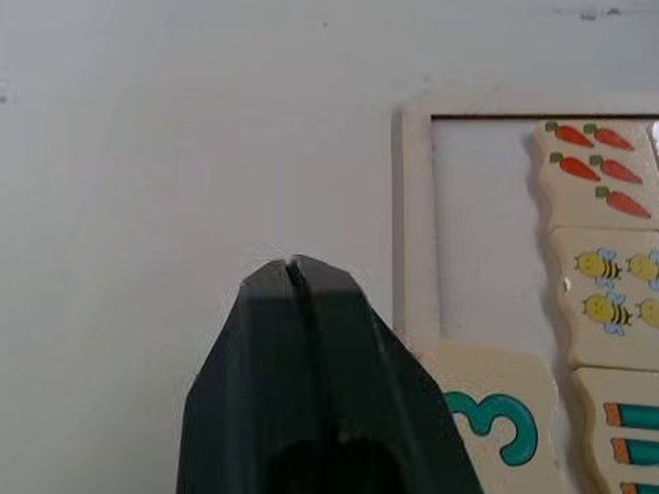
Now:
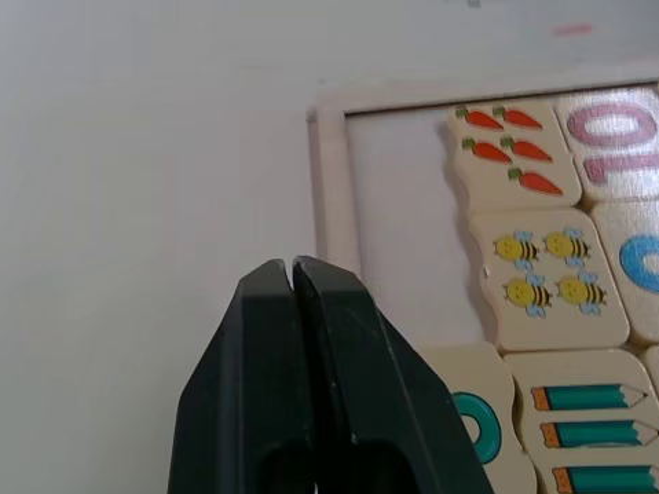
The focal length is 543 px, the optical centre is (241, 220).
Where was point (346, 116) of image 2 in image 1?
[432, 118]
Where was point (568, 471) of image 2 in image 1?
[637, 487]
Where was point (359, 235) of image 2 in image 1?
[438, 237]
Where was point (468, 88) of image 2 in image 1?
[563, 103]
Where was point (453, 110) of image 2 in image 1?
[542, 123]
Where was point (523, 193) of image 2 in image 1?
[609, 212]
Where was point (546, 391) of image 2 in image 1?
[620, 408]
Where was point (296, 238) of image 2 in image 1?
[375, 233]
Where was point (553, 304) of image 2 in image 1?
[633, 325]
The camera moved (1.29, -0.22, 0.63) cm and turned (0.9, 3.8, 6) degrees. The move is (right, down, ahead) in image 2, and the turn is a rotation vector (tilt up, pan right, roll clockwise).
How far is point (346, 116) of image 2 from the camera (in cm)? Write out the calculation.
In image 1: (432, 118)
Lens distortion: small
With the camera's turn undone = (432, 118) rotated by (-0.9, -3.8, -6) degrees = (381, 112)
Disparity in x = 381 - 346 = 35 px
Pixels from centre = 381 - 241 = 140 px
Depth = (focal length · move right - pixels from centre · move ahead) / disparity = (543 · 1.29 - 140 · 0.63) / 35 = (700.47 - 88.2) / 35 = 612.27 / 35 = 17.5 cm
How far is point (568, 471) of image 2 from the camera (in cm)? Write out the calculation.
In image 1: (637, 487)
Lens distortion: small
With the camera's turn undone = (637, 487) rotated by (-0.9, -3.8, -6) degrees = (612, 446)
Disparity in x = 612 - 568 = 44 px
Pixels from centre = 612 - 241 = 371 px
Depth = (focal length · move right - pixels from centre · move ahead) / disparity = (543 · 1.29 - 371 · 0.63) / 44 = (700.47 - 233.73) / 44 = 466.74 / 44 = 10.6 cm
